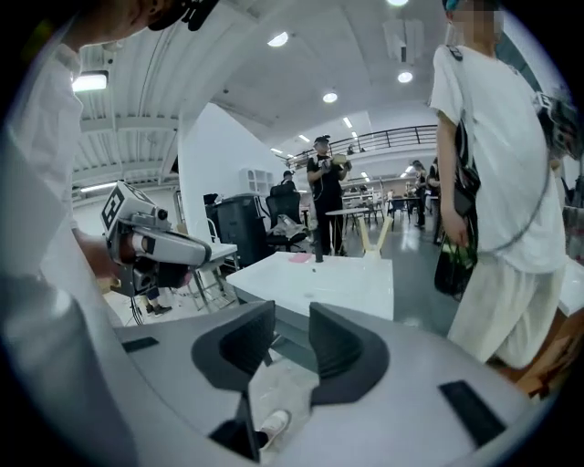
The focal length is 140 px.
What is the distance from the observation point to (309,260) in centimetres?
75.0

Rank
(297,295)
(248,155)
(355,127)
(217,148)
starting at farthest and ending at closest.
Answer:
(355,127), (248,155), (217,148), (297,295)

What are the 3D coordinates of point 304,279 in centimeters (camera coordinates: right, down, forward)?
(4.2, 19.5, 57.4)

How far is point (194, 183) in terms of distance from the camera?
149.9 centimetres

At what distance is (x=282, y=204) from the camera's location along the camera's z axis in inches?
78.78

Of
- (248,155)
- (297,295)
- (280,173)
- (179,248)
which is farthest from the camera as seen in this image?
(280,173)

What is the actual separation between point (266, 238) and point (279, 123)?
730.6 centimetres

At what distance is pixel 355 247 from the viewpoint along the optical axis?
218.2 cm

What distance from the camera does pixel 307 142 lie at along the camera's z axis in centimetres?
723.5

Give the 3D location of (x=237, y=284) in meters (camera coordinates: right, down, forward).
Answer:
(-0.267, 0.234, 0.596)

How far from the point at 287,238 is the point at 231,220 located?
772 millimetres

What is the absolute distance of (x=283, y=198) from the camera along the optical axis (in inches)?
78.83

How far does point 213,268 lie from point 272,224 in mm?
1028

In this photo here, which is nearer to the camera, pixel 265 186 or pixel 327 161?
pixel 327 161

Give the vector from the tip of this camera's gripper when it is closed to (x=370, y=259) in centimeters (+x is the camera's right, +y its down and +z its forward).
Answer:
(31.3, 4.9, 40.6)

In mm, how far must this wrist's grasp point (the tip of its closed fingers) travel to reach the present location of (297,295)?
400

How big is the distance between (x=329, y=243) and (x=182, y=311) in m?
2.33

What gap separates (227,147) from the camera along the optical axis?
2.68 metres

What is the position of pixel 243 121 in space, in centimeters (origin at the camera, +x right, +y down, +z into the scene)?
(-259.0, -567.5, 554.2)

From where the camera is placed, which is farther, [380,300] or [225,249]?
[225,249]

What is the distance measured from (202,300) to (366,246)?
7.092ft

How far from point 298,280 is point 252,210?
141.4 cm

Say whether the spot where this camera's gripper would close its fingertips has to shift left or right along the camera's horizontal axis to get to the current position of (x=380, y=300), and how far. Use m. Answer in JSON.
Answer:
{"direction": "right", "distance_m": 0.275}

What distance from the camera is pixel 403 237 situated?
2237 mm

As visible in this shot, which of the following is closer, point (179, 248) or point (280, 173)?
point (179, 248)

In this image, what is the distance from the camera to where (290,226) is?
173.6cm

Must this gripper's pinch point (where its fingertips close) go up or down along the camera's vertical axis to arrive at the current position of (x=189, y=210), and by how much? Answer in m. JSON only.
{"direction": "up", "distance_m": 0.355}
